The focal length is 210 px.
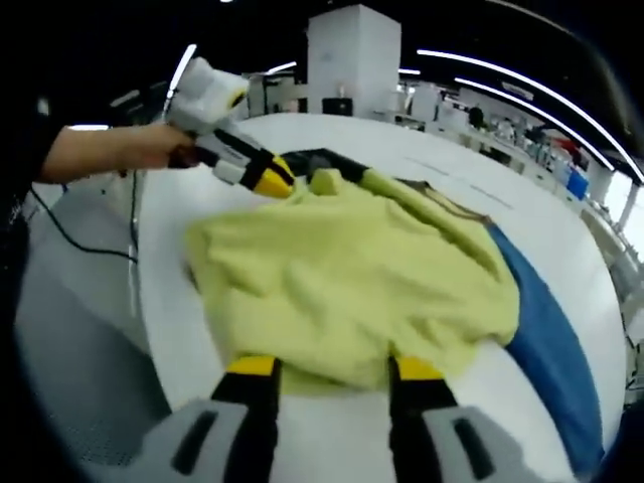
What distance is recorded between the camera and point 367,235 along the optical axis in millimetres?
213

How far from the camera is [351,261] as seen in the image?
0.191 metres

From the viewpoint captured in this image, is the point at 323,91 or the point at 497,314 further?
the point at 323,91

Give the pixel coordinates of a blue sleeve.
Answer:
(548, 332)

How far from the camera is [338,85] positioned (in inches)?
82.26

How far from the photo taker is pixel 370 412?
10.3 centimetres

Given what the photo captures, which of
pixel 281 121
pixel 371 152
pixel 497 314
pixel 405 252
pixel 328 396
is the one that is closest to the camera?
pixel 328 396

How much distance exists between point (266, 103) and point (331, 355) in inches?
249.14

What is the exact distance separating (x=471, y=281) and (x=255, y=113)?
6.214m

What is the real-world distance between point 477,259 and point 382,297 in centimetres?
13.0

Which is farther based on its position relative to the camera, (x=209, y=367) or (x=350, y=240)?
(x=350, y=240)

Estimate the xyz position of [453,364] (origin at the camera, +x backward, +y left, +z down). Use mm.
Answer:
(-119, -87, 75)

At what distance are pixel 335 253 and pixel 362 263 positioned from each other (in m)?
0.026

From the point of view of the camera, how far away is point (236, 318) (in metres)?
0.139

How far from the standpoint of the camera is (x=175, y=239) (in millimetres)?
224

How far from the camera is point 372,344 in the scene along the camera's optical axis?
0.132 m

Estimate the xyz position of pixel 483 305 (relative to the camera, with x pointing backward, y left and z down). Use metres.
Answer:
(-0.151, -0.136, 0.041)

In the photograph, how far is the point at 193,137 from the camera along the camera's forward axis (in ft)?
0.526
